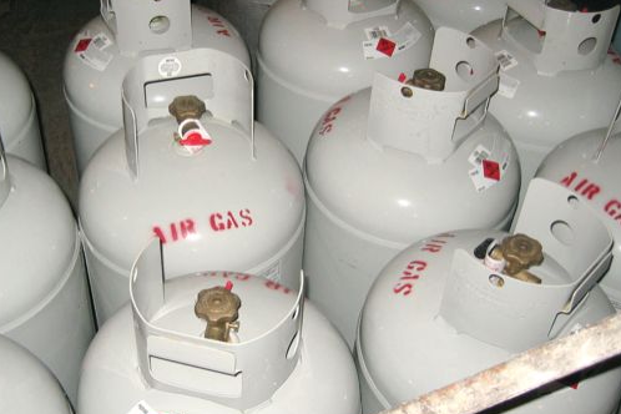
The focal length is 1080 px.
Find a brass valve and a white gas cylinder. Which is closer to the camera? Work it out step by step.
Brass valve: at (218, 312), depth ≈ 136.9 cm
White gas cylinder: at (404, 172), depth ≈ 169.2 cm
Depths: 136.9 < 169.2
Closer to the camera: brass valve
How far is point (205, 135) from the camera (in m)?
1.654
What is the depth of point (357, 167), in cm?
172.2
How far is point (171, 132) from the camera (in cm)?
169.0
